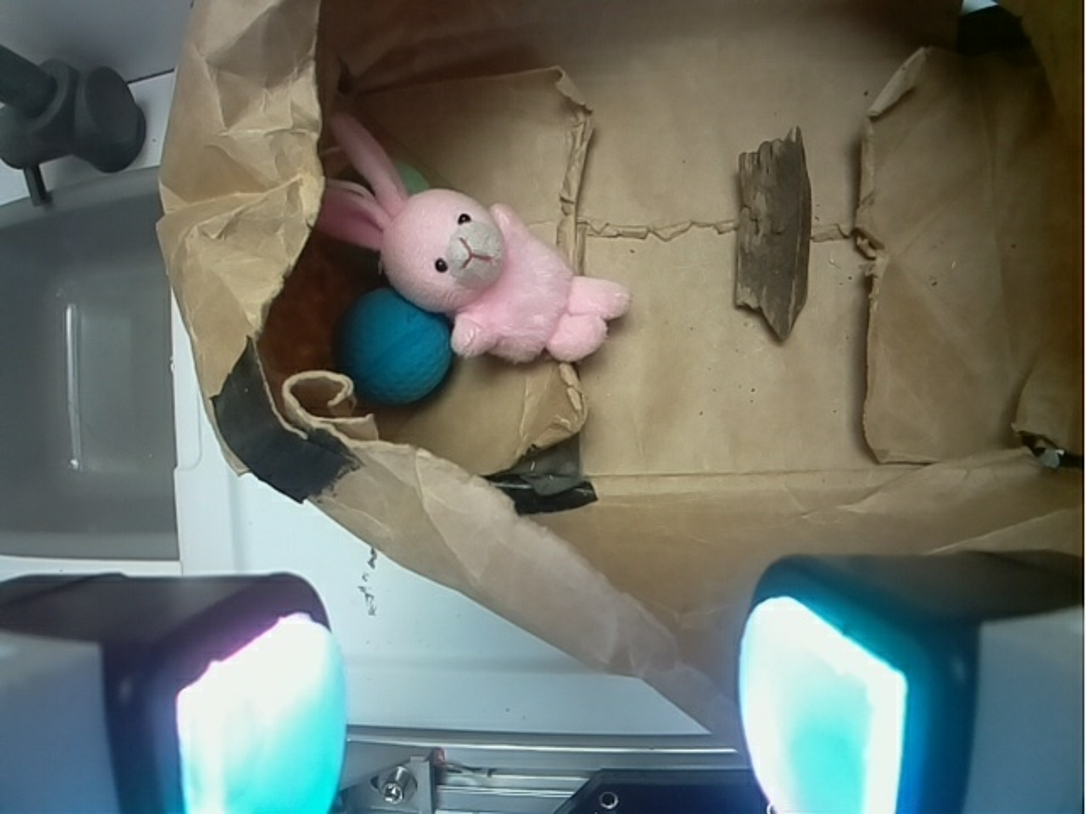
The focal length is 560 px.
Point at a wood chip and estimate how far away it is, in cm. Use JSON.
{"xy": [776, 229], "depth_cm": 18.9}
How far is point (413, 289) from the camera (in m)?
0.17
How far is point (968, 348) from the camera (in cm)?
19.1
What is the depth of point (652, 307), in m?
0.21
